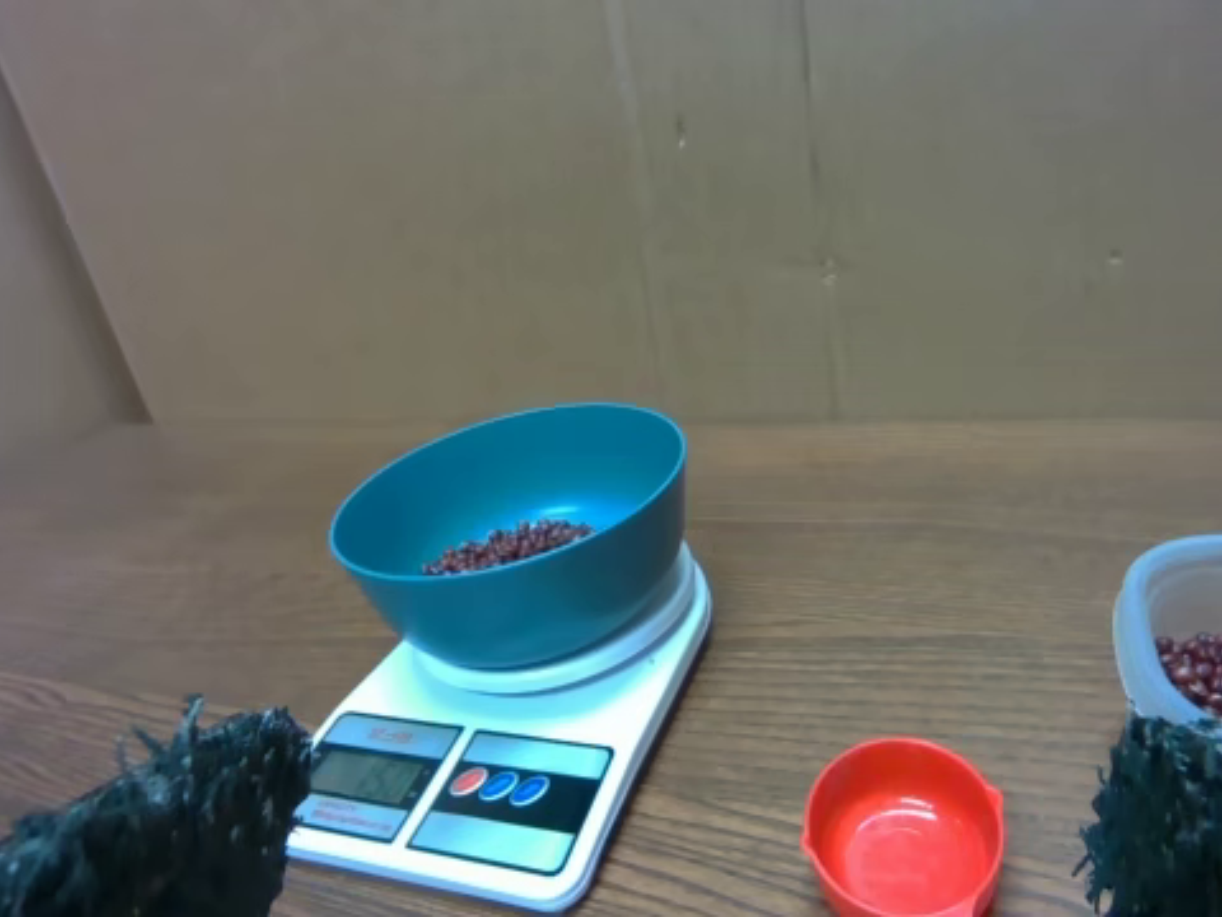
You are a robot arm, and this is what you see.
Quick one: the blue bowl at <579, 462> narrower than 2.3 in?
A: Yes
B: No
Answer: B
To be placed on the scale at <477, 765>, does the blue bowl at <579, 462> have to go down or up in the frame?
A: up
B: down
Answer: B
